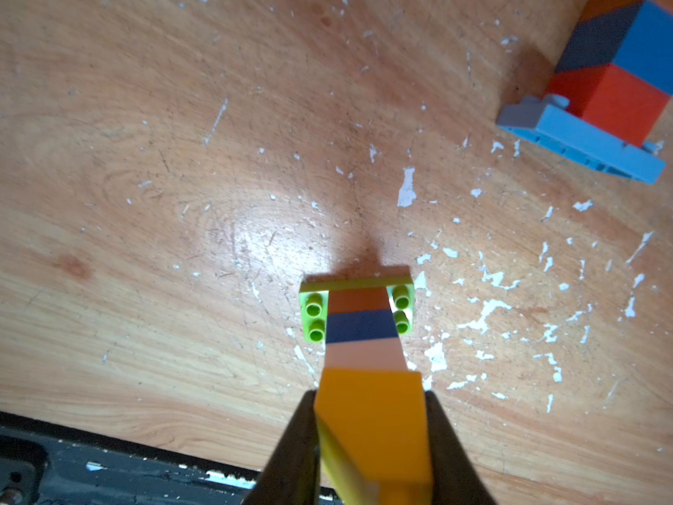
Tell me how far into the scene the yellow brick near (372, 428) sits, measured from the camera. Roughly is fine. about 0.07 m
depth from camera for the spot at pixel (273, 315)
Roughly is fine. about 0.17 m
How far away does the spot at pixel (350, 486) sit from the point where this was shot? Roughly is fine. about 0.07 m
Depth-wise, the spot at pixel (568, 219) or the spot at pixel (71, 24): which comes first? the spot at pixel (71, 24)
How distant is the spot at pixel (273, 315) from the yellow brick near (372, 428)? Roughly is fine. about 0.11 m
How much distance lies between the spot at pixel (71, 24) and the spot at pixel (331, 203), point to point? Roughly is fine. about 0.12 m
